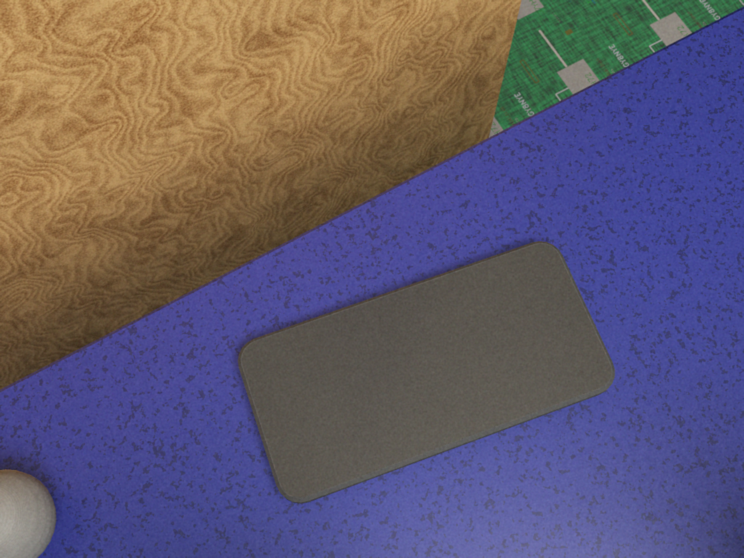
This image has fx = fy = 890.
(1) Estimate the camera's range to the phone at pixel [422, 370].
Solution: I'd say 381 millimeters.
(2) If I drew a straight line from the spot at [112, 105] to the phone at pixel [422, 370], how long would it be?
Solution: Just about 301 millimeters.
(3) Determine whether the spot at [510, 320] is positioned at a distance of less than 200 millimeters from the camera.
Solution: no
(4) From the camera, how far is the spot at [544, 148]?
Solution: It's 426 millimeters away.
